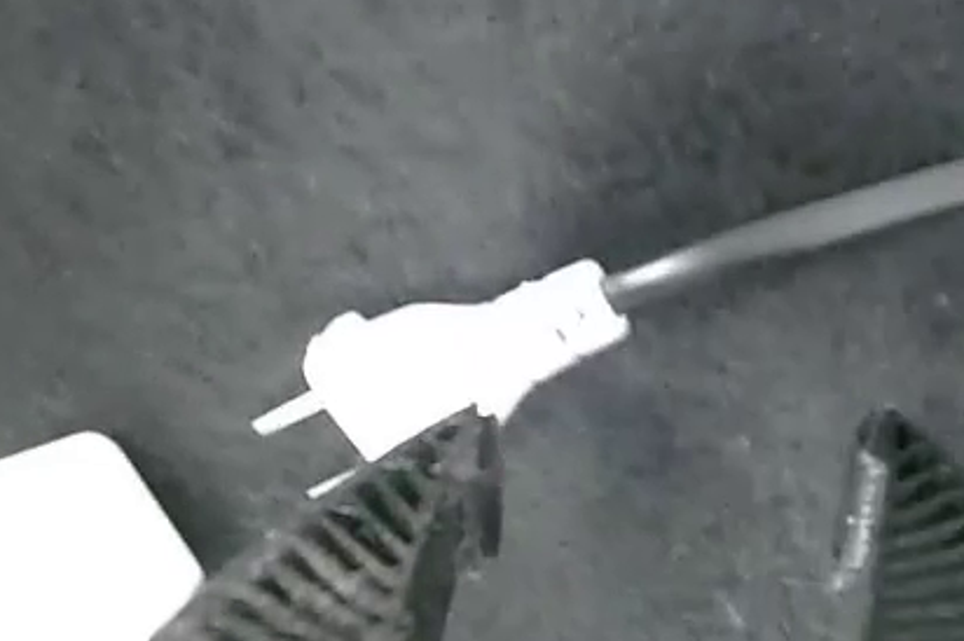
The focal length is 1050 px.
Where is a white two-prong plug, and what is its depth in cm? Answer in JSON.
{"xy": [443, 363], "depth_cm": 13.5}
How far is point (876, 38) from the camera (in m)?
0.118
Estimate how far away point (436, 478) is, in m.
0.112
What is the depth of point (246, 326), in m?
0.138
